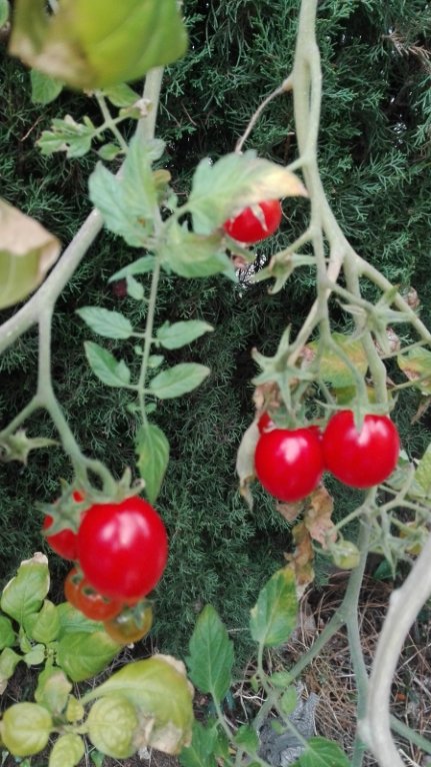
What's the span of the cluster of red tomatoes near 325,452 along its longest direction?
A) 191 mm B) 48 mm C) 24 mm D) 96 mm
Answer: B
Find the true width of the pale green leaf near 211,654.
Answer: 20 mm
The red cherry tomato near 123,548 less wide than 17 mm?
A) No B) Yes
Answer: A
